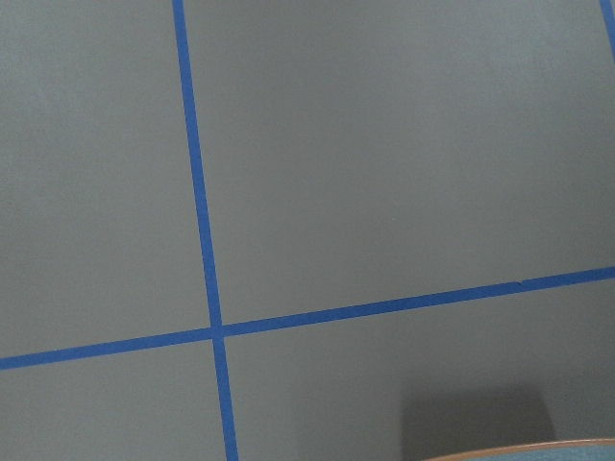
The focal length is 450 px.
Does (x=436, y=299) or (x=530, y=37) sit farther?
(x=530, y=37)

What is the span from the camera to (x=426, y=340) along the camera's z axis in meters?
0.388

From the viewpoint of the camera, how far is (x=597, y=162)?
40.4cm

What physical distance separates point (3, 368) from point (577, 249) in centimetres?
51.7

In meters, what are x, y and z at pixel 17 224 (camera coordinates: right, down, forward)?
(-0.262, -0.007, 0.402)

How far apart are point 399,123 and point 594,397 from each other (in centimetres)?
29.3

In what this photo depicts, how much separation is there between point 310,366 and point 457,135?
0.246m

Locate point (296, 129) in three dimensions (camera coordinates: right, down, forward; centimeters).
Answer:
(-1.0, -9.5, 40.9)

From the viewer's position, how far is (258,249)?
398 mm

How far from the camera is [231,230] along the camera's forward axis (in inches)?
15.74

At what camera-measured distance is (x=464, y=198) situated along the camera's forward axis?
1.316 feet

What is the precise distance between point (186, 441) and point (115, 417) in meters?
0.065

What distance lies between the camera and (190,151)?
0.408m

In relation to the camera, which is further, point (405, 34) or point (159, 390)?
point (405, 34)

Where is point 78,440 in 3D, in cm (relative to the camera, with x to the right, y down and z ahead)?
(-19.7, 17.9, 38.2)

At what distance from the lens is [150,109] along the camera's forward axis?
412mm

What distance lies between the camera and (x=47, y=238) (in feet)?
1.315

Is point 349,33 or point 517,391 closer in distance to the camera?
point 517,391

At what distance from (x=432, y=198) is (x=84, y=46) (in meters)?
0.355

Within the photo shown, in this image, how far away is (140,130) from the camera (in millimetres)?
410

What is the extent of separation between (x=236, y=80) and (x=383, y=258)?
0.699 feet
